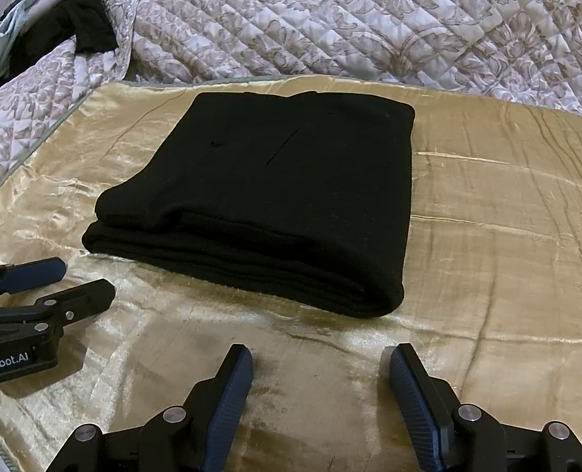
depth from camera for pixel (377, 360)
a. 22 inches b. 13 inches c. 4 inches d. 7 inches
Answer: c
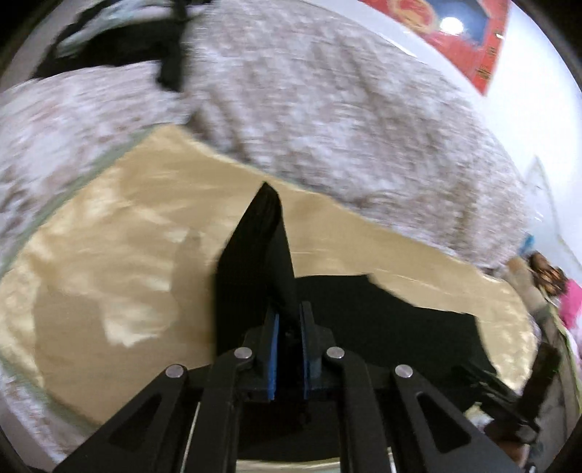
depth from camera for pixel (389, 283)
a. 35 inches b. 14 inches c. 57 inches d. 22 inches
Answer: b
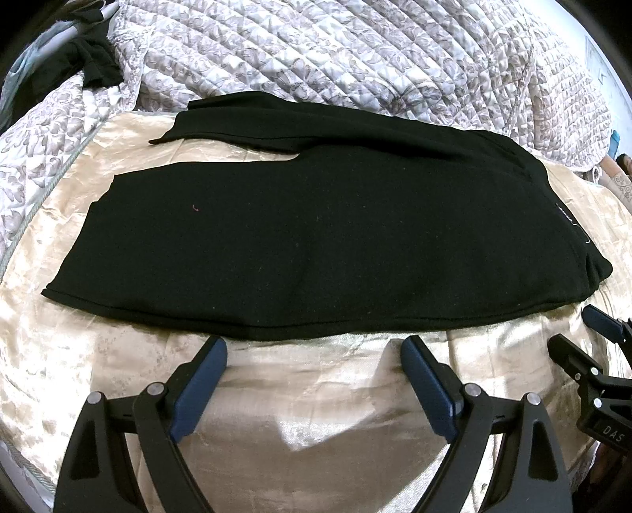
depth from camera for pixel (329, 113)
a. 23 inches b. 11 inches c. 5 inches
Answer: b
